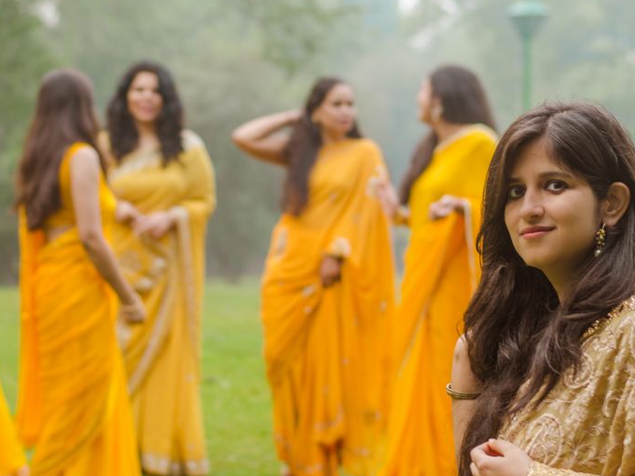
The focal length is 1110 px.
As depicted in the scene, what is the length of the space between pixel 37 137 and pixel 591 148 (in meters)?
3.07

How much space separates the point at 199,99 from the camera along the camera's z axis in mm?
24902

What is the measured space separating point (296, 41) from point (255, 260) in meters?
13.1

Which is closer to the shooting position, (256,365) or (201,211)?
(201,211)

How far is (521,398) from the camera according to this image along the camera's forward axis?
6.94 ft

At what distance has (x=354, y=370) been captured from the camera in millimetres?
5996

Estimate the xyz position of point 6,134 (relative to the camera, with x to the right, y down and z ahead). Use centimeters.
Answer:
(-545, -182, 1926)

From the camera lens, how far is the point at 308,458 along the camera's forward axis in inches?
231

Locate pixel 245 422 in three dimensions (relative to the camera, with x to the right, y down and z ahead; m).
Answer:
(-0.50, 1.29, 7.72)

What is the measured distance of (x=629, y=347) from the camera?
77.7 inches

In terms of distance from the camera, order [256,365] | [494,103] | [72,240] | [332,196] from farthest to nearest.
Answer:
[494,103], [256,365], [332,196], [72,240]

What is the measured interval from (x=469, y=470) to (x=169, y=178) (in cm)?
428

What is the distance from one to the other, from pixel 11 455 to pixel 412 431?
1.92 meters

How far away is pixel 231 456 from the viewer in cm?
666

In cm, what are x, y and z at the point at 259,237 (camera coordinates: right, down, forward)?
(-141, -2, 2676)

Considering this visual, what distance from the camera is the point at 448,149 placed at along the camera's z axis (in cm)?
547

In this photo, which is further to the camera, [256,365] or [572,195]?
[256,365]

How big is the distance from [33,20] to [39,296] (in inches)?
529

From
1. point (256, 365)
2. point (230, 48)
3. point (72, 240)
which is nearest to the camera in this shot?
point (72, 240)

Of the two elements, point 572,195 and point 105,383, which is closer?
point 572,195

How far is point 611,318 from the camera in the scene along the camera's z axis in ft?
6.66

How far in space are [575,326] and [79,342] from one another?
9.44 ft

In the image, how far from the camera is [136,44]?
87.6 ft
